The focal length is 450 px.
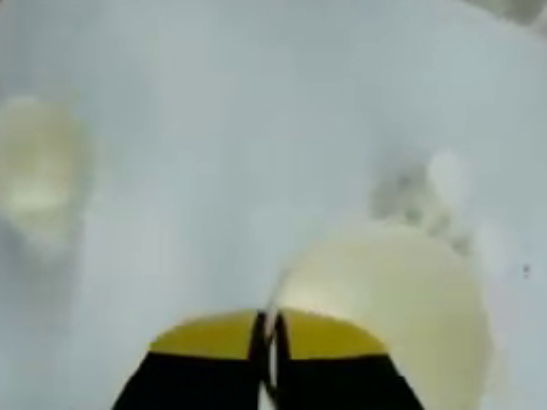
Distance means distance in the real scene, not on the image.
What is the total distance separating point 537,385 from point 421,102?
0.364m

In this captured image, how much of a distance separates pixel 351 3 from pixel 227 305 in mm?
448

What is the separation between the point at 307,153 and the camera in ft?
1.375

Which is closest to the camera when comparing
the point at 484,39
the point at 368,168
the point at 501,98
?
the point at 368,168

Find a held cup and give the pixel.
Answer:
[383, 307]

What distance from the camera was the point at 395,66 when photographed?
1.759 feet

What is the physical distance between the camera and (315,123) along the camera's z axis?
440mm

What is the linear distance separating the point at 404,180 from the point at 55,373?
0.312 metres

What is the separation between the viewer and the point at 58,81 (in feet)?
1.153

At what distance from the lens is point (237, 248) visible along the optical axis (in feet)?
1.151

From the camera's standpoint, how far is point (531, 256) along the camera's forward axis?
47.2 centimetres

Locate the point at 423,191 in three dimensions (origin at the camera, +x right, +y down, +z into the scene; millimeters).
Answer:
(120, -8, 347)

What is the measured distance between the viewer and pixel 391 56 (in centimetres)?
54.5

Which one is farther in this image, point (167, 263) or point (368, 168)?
point (368, 168)

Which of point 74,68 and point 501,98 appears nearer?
point 74,68

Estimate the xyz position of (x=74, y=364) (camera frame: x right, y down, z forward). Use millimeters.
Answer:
(-129, 112, 267)

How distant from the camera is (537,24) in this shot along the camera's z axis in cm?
290.4

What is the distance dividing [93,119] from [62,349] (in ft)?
0.622
